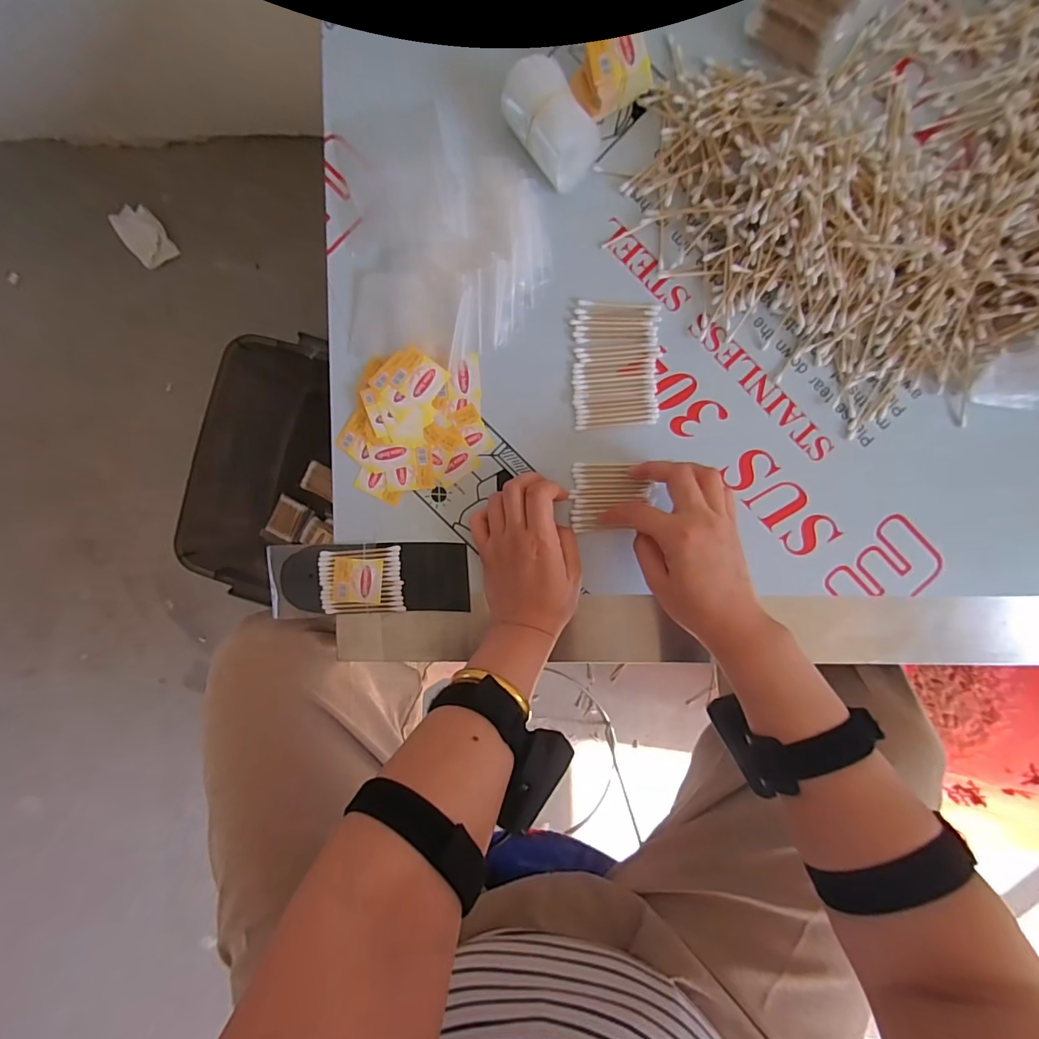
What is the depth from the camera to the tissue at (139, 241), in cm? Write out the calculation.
Edge pixels: (123, 206), (164, 264)
Physical size parallel to the image plane ~ 12.8 cm
Size in the image = sqrt((164 - 123)**2 + (264 - 206)**2) = 71 px
Focal length ~ 470 px
Distance = focal length * physical size / size in the image = 470 * 12.8 / 71 = 84.7 cm
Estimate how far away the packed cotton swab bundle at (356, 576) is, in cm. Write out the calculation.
Edge pixels: (319, 582), (403, 582)
Physical size parallel to the image plane ~ 7.6 cm
Size in the image = 403 - 319 = 84 px
Distance = focal length * physical size / size in the image = 470 * 7.6 / 84 = 42.5 cm
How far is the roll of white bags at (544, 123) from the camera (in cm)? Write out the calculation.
Edge pixels: (513, 64), (585, 177)
Physical size parallel to the image plane ~ 10.9 cm
Size in the image = sqrt((585 - 513)**2 + (177 - 64)**2) = 134 px
Distance = focal length * physical size / size in the image = 470 * 10.9 / 134 = 38.2 cm
